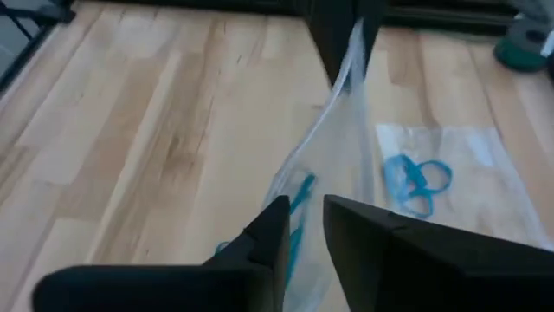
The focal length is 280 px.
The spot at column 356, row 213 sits 0.080 metres from the camera.
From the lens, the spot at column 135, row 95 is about 0.352 metres away.
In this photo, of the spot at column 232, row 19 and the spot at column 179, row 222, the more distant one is the spot at column 232, row 19.
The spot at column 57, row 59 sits 0.379 metres from the camera.
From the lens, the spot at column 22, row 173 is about 0.296 metres away.
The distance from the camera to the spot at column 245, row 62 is 0.385 metres.
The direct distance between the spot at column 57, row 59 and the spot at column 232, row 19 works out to 0.249 metres.
